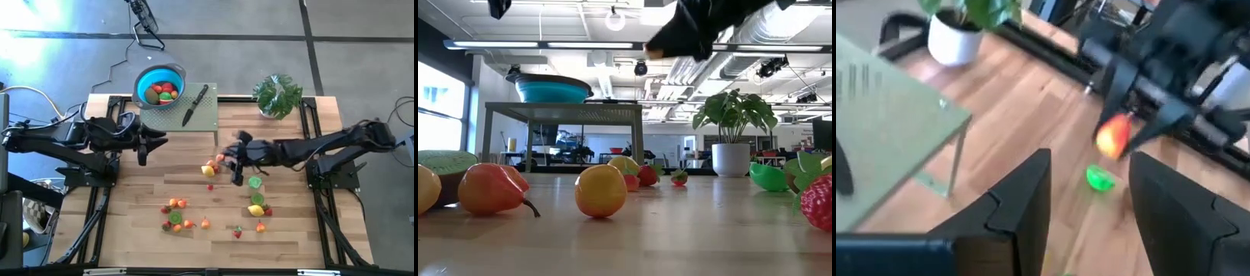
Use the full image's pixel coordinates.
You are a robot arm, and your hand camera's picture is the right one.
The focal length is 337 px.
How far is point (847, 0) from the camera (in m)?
2.154
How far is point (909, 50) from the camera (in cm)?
61.4
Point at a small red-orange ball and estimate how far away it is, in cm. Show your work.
Position in the image: (1112, 136)
Edge pixels: (1106, 155), (1121, 113)
Apparent size = √((1121 − 1106)² + (155 − 113)²) = 45 px
Physical size ≈ 4.1 cm
Distance = focal length × physical size / apparent size = 337 × 4.1 / 45 = 30.7 cm
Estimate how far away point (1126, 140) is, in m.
0.305
